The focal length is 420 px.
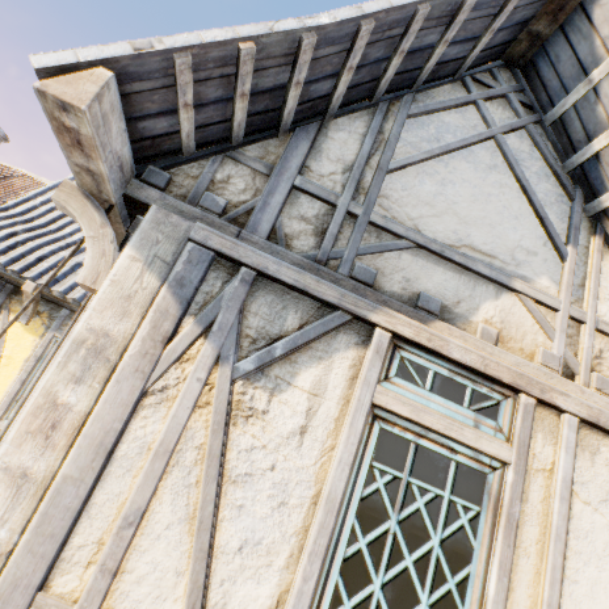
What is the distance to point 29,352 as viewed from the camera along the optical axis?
6.15 meters

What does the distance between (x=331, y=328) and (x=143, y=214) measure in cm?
141

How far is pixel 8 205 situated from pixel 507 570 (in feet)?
28.3

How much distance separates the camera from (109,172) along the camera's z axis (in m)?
2.23

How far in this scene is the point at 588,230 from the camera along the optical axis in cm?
345

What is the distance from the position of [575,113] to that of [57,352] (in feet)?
13.7

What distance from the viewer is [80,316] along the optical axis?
2435 millimetres

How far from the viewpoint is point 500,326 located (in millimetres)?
2974

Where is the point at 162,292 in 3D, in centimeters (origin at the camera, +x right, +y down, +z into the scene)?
(-80, -7, 231)

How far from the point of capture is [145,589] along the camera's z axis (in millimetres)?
1943

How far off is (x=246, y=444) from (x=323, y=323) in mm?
799

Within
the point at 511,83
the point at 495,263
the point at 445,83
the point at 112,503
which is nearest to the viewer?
the point at 112,503

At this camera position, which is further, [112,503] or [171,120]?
[171,120]

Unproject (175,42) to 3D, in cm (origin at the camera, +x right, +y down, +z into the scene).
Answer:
(-62, -125, 193)

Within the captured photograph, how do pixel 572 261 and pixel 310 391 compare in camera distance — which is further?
pixel 572 261

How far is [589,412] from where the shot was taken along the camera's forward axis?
2.75m

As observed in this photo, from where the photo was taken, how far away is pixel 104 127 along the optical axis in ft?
6.47

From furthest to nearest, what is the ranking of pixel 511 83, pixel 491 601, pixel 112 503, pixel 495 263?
1. pixel 511 83
2. pixel 495 263
3. pixel 491 601
4. pixel 112 503

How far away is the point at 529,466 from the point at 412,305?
1166mm

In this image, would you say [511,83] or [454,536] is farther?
[511,83]

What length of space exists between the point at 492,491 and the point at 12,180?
20.5 m

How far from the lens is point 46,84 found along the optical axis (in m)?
1.75

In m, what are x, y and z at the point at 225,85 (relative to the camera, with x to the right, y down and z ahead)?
(-0.45, -1.24, 2.31)
